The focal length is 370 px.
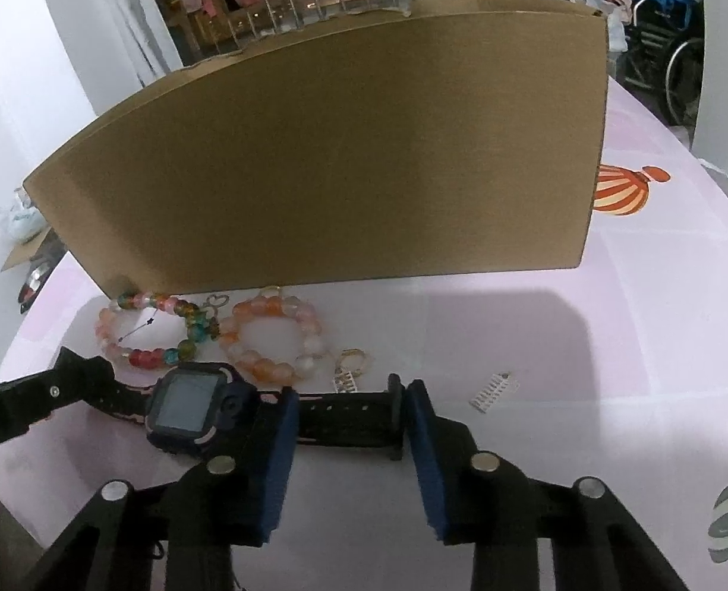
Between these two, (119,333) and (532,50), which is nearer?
(532,50)

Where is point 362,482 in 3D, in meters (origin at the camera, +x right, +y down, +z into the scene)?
(0.000, 0.064, 0.113)

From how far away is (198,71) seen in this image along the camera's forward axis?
0.289m

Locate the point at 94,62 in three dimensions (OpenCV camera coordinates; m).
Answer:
(-0.929, -0.837, 0.819)

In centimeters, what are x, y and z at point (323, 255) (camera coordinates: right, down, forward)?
(-1.8, -1.8, 16.7)

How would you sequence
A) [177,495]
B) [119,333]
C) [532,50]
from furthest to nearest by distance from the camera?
[119,333]
[532,50]
[177,495]

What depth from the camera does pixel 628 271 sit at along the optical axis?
0.470 ft

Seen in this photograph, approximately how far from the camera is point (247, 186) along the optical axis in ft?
0.459

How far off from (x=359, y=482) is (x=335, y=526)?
18mm

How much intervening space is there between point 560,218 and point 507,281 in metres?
0.038

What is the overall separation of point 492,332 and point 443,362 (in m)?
0.024

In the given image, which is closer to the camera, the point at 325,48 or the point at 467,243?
the point at 325,48

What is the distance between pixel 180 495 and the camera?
60 millimetres

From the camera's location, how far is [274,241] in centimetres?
16.3

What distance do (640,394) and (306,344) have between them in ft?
0.463

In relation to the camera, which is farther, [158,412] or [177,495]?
[158,412]

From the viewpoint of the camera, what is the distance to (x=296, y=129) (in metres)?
0.118

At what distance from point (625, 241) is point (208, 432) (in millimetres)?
215

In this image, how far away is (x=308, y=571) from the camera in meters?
0.095

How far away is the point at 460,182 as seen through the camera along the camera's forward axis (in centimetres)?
12.9

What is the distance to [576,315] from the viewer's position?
0.136m

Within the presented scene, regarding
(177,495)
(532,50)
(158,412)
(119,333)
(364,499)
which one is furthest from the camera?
(119,333)

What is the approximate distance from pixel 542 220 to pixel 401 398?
91 mm
